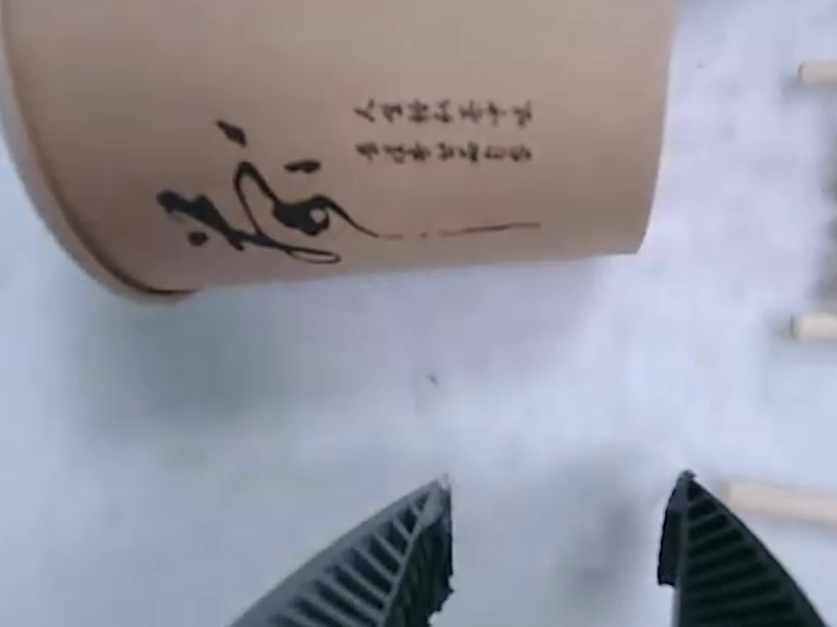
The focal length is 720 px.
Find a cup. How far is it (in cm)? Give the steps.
Position in the image: (347, 125)
Opposite edges: (5, 140), (661, 140)
Size in pixels = 661 - 5 = 656 px
True size ~ 8.1 cm
Distance from the camera = focal length * true size / size in pixels = 720 * 8.1 / 656 = 8.9 cm
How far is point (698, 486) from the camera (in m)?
0.12
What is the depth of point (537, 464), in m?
0.15
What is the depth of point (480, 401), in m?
0.15
